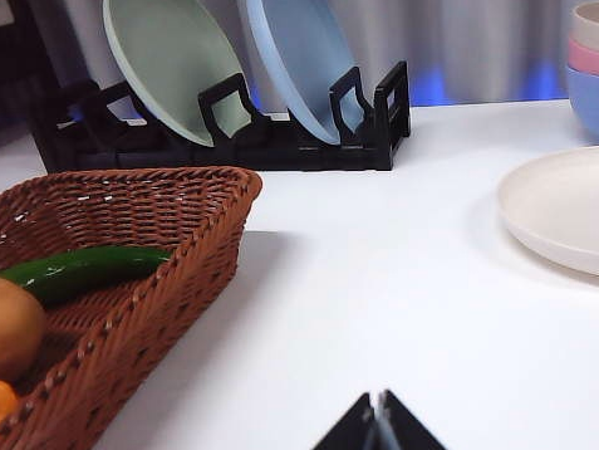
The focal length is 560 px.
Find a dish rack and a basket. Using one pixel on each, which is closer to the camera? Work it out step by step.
Dish rack: at (79, 135), depth ≈ 67.1 cm
Basket: at (107, 337), depth ≈ 25.2 cm
Comparison: 25.2 < 67.1
Answer: basket
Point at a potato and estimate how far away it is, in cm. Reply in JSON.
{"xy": [6, 318], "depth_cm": 27.9}
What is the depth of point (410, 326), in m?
0.350
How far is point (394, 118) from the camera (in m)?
0.620
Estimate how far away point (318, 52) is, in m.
0.633
